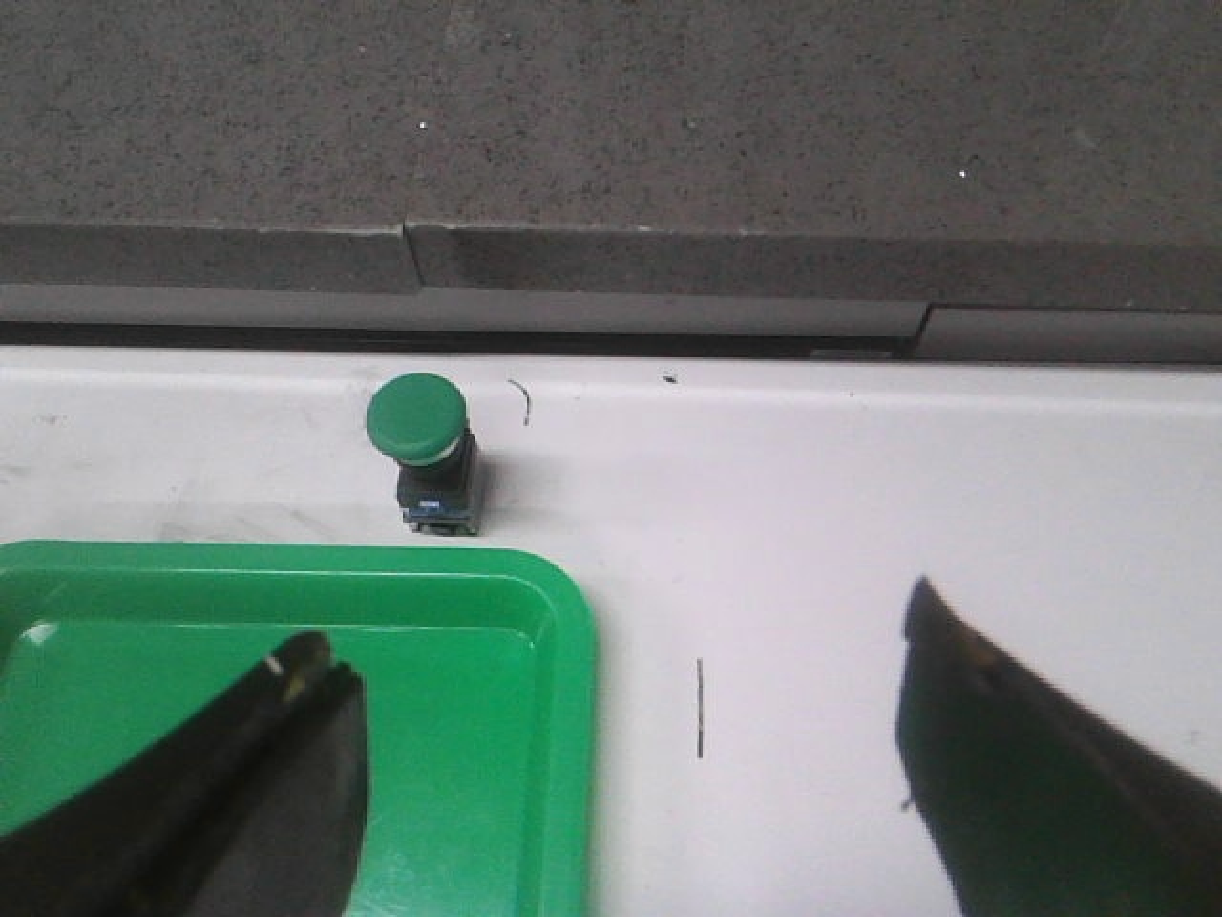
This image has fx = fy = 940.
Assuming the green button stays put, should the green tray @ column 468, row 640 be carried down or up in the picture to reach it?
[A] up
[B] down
A
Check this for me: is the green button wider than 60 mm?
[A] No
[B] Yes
A
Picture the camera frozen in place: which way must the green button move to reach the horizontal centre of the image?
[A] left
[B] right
B
